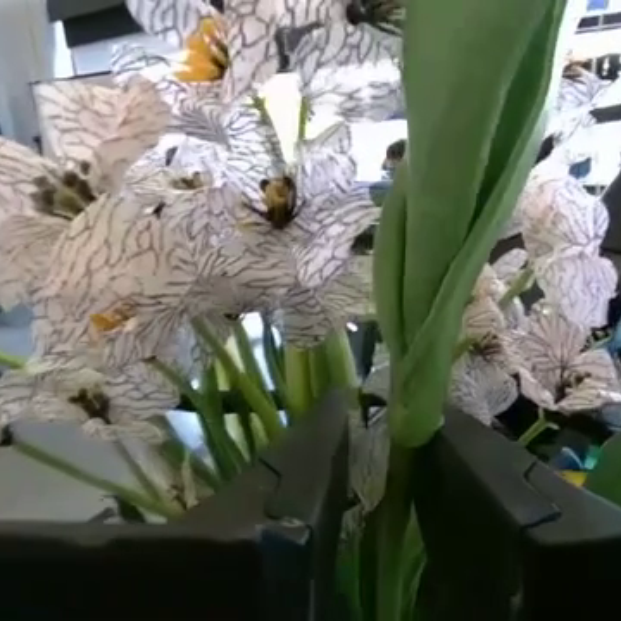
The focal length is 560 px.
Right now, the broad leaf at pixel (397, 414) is 20 mm from the gripper tips.
